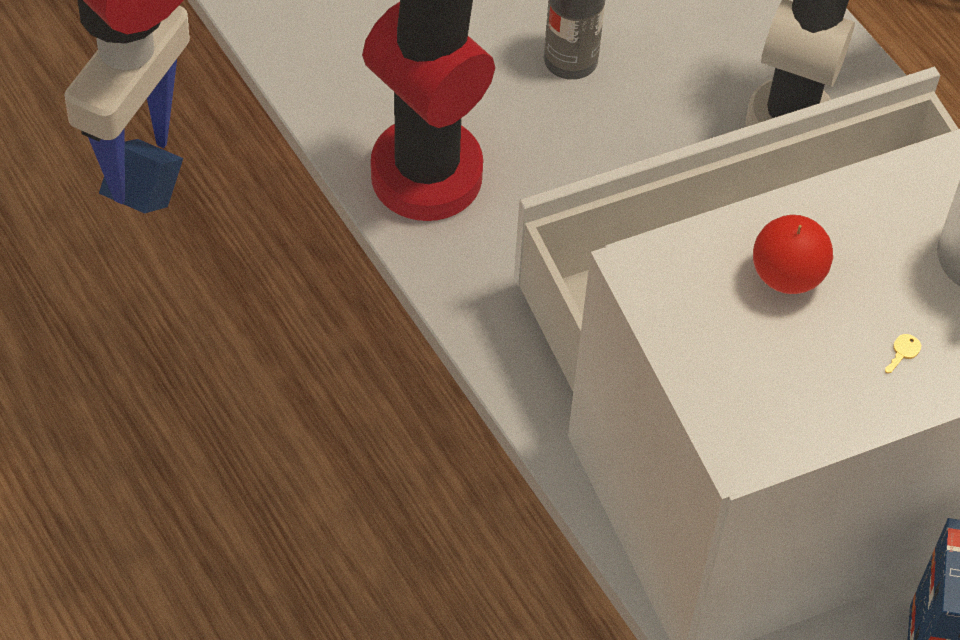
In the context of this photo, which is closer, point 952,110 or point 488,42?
point 488,42

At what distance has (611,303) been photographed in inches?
76.15

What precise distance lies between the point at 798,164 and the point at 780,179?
0.080 feet

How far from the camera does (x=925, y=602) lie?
2026 millimetres

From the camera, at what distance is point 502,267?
231.6 cm

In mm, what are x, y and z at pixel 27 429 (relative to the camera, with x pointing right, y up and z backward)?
(-612, -148, -3055)

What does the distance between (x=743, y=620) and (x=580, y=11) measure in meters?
0.683

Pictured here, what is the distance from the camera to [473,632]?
291.2 centimetres

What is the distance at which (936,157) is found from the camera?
2011 millimetres

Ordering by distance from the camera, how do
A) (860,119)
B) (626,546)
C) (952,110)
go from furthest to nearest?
(952,110) → (860,119) → (626,546)

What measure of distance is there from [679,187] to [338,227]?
3.573 ft

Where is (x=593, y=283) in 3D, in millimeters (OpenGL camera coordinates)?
(99, 32, -1966)

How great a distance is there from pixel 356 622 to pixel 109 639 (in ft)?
1.037

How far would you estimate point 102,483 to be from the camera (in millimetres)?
3013

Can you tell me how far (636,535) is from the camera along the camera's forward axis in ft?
6.855

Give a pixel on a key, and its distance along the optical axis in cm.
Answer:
(904,350), 189.5 cm

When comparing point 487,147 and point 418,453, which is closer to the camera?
point 487,147

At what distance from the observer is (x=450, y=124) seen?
2226 millimetres
